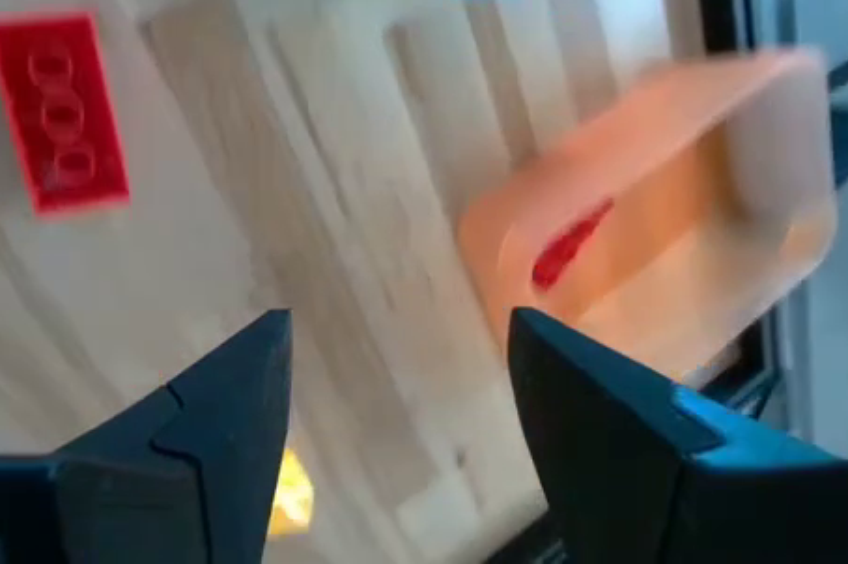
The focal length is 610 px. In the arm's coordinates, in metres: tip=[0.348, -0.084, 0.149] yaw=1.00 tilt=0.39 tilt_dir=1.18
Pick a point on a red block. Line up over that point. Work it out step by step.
Red block: pixel (45, 53)
Going straight down, the gripper lands at: (231, 172)
Gap right in the picture ≈ -0.062 m
Gap up in the picture ≈ 0.048 m
Picture right, in the arm's axes = (cos(yaw), sin(yaw)) = (cos(1.00), sin(1.00)) = (0.540, 0.841)
Picture up, in the arm's axes = (-sin(yaw), cos(yaw)) = (-0.841, 0.540)
Move = gap right · picture right + gap up · picture up = -0.062 · (0.540, 0.841) + 0.048 · (-0.841, 0.540) = (-0.074, -0.026) m
Target = tip + move = (0.348, -0.084) + (-0.074, -0.026) = (0.274, -0.110) m
Distance to move = √((-0.074)² + (-0.026)²) = 0.078 m
Lined up before the move (within 0.02 m)? 0.078 ≥ 0.02, so no
